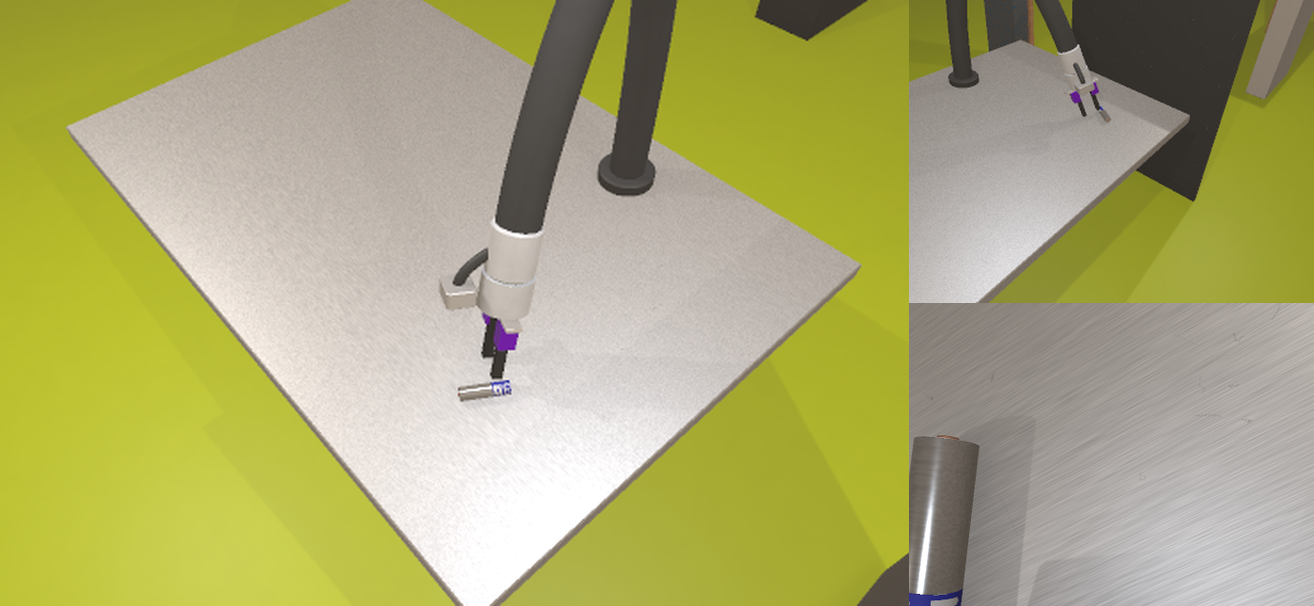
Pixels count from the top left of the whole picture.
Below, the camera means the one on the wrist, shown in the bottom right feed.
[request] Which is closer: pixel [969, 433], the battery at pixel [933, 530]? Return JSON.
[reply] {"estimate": "battery at pixel [933, 530]"}
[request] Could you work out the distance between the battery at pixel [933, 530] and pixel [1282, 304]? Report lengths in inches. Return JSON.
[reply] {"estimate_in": 4.2}
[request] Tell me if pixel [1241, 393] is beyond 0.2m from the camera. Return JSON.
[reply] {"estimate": false}
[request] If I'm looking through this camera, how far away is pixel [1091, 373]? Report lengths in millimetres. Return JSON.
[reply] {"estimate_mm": 115}
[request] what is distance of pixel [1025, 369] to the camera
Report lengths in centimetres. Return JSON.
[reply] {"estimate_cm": 12.0}
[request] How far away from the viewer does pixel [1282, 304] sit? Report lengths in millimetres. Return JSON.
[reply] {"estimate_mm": 107}
